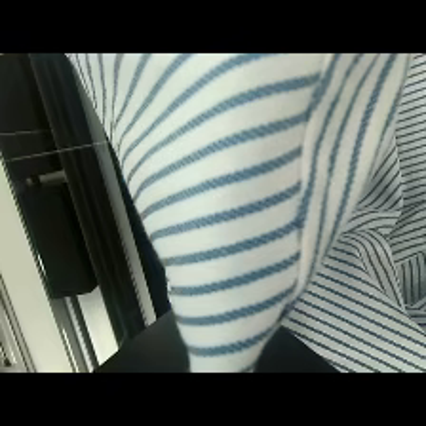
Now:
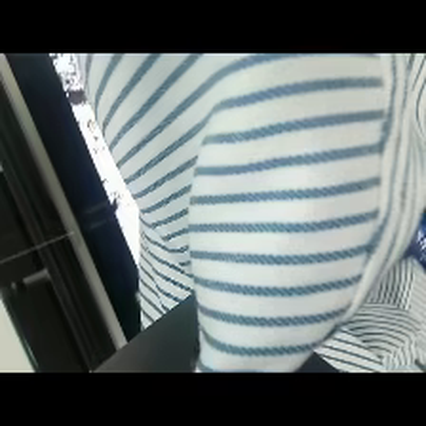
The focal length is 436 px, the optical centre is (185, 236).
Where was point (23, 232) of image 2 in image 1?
[36, 130]
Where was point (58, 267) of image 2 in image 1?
[70, 175]
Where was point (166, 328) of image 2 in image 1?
on the gripper
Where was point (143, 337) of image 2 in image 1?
on the gripper
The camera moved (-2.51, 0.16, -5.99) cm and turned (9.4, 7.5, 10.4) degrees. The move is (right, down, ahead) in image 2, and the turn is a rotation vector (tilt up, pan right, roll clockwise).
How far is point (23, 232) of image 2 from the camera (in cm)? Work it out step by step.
Match in image 1: (36, 130)
Lens distortion: small
Without the rotation = (36, 130) rotated by (-9.4, -7.5, -10.4) degrees = (-38, 234)
Disparity in x = -38 - 23 = -61 px
Pixels from centre = -38 - 185 = -223 px
Depth = (focal length * move right - pixels from centre * move ahead) / disparity = (436 * (-2.51) - (-223) * (-5.99)) / (-61) = (-1094.36 - 1335.77) / (-61) = -2430.13 / (-61) = 39.8 cm
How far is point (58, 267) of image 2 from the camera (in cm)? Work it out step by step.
Match in image 1: (70, 175)
Lens distortion: small
Without the rotation = (70, 175) rotated by (-9.4, -7.5, -10.4) degrees = (4, 273)
Disparity in x = 4 - 58 = -54 px
Pixels from centre = 4 - 185 = -181 px
Depth = (focal length * move right - pixels from centre * move ahead) / disparity = (436 * (-2.51) - (-181) * (-5.99)) / (-54) = (-1094.36 - 1084.19) / (-54) = -2178.55 / (-54) = 40.3 cm
